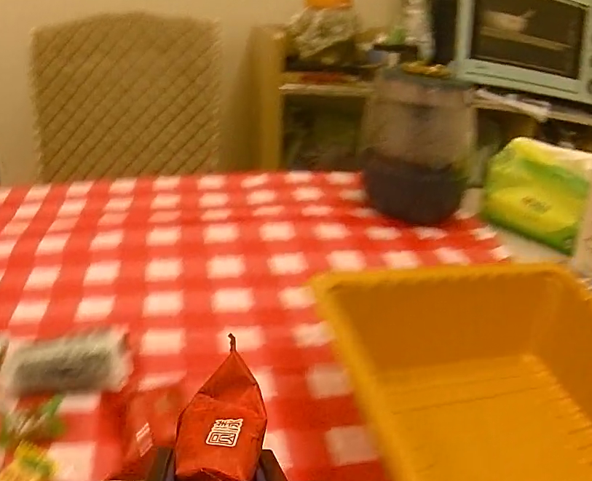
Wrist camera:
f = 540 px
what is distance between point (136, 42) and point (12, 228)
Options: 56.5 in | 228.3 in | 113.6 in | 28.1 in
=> 28.1 in
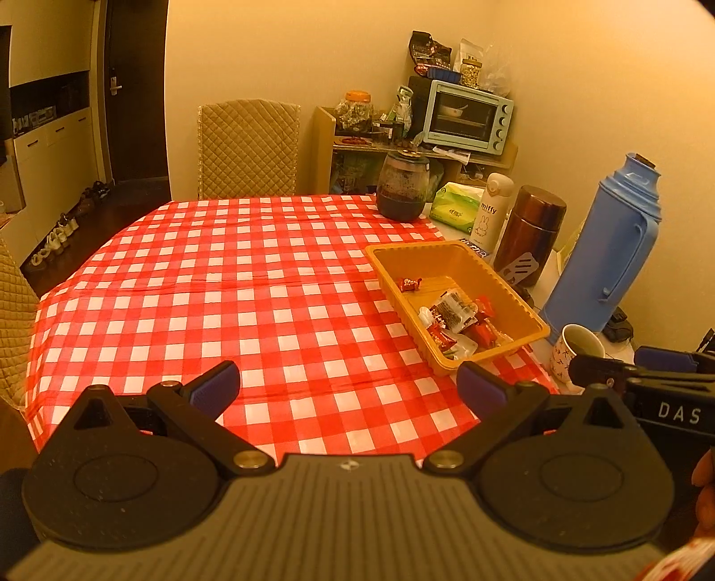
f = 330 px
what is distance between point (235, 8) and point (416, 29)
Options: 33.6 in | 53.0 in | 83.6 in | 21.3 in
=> 33.6 in
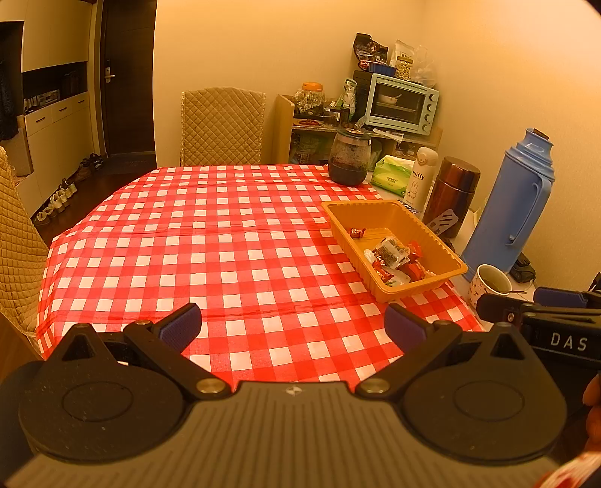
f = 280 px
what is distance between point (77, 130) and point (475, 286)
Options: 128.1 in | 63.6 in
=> 128.1 in
